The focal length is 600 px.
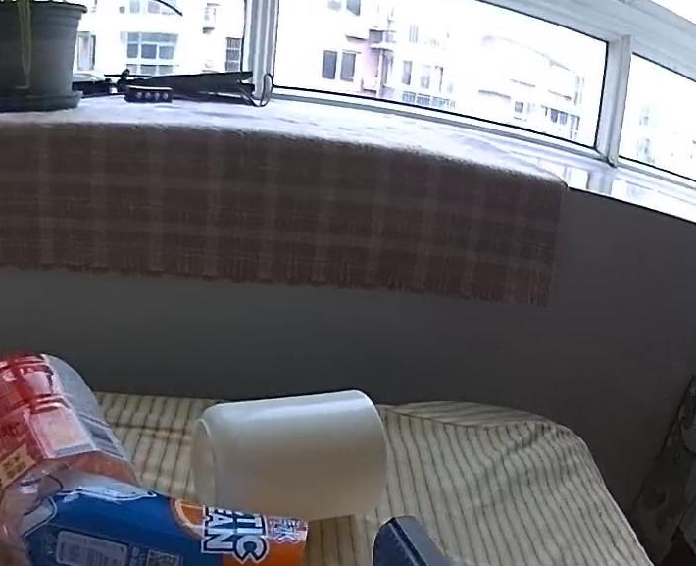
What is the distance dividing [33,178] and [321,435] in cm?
32.8

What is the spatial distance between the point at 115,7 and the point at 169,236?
0.862 m

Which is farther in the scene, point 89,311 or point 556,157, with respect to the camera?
point 556,157

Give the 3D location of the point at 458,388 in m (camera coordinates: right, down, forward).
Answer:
(0.115, 0.103, 0.606)

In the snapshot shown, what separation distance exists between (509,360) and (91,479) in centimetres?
46.8

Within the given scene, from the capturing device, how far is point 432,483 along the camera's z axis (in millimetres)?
379

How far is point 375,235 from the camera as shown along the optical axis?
0.535m

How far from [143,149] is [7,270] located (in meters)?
0.162

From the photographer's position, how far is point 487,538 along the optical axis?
342mm

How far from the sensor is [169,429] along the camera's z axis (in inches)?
15.27

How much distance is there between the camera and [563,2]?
4.130 ft

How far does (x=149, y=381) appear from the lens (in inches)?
20.66

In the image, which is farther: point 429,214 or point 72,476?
point 429,214

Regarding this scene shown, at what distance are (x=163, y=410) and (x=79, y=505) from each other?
193 millimetres

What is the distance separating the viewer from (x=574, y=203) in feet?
1.886

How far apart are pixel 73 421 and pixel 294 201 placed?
297mm

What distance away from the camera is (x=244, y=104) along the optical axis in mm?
827

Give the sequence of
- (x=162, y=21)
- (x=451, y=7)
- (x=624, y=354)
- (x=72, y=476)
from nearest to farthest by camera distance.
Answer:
(x=72, y=476), (x=624, y=354), (x=162, y=21), (x=451, y=7)

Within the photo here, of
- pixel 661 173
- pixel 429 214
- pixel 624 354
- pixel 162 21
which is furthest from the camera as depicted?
pixel 661 173

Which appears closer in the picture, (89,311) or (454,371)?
(89,311)

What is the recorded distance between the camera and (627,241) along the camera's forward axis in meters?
0.605

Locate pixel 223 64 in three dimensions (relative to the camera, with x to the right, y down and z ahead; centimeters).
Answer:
(-23.4, -46.0, 118.9)

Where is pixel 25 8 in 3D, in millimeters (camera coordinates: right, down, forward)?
(-260, -253, 436)
